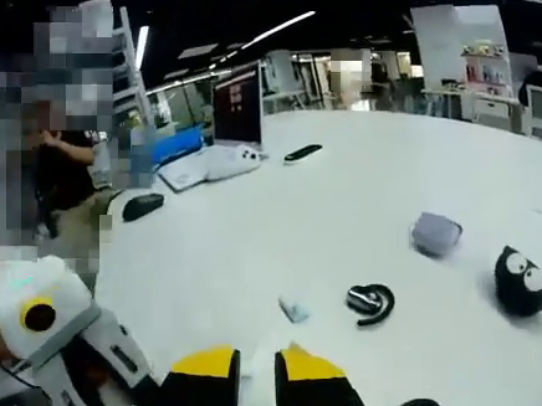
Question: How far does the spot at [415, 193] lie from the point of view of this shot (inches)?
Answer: Somewhere near 14.0 inches.

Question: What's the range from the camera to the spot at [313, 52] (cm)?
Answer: It's roughly 502.1 centimeters from the lens.

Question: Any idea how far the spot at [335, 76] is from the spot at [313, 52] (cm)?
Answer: About 71.9 centimeters apart.

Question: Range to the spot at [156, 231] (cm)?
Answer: Roughly 41.8 centimeters from the viewpoint.

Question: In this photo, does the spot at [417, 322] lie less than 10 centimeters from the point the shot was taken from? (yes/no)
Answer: no

